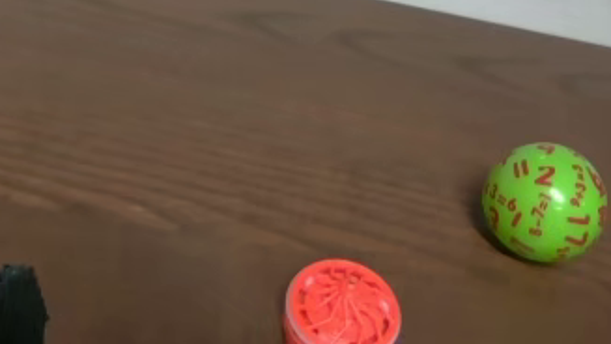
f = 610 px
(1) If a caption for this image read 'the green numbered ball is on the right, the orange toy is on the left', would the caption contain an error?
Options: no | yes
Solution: no
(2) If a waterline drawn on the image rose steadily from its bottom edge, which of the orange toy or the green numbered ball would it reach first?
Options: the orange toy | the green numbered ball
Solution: the orange toy
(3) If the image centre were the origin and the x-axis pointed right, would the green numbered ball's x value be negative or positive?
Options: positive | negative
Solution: positive
